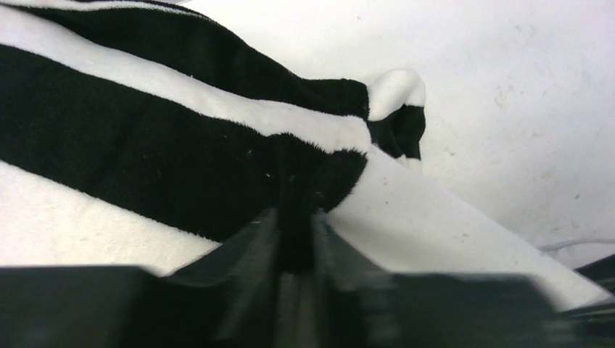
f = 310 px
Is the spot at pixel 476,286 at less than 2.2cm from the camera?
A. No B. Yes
A

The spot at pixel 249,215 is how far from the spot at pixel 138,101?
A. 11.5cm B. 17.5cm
A

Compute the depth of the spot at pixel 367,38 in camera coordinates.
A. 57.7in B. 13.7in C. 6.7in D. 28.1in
B

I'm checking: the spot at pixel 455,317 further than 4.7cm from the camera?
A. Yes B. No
B

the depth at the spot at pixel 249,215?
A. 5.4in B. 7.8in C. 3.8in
B

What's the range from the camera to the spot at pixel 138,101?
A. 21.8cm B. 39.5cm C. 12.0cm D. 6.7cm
A

